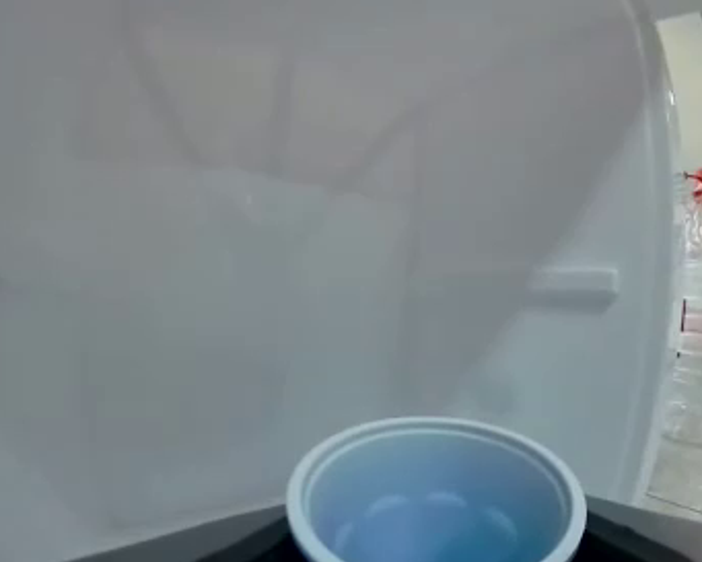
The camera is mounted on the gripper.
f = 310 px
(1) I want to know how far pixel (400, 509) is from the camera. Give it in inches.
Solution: 3.4 in.
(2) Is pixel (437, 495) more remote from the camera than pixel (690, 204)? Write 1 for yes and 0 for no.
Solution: 0
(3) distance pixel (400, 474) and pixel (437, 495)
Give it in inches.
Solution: 0.6 in.
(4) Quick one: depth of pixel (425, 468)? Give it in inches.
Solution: 3.4 in.
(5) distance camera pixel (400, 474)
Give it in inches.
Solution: 3.4 in.
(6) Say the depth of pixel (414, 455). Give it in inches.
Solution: 3.4 in.
